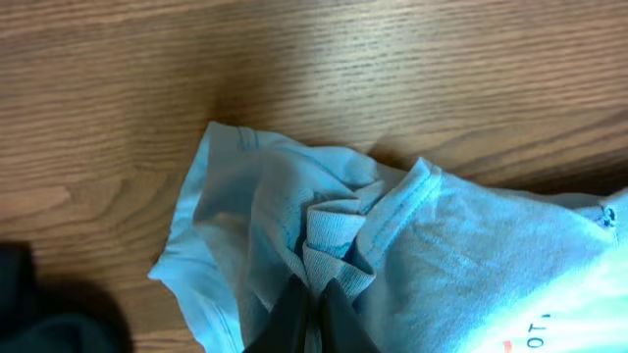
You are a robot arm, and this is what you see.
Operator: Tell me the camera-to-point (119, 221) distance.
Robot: 0.214 m
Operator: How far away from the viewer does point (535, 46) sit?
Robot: 0.188 m
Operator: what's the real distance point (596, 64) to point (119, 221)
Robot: 0.320 m
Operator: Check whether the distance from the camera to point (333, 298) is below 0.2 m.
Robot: yes
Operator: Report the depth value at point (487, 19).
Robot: 0.182 m
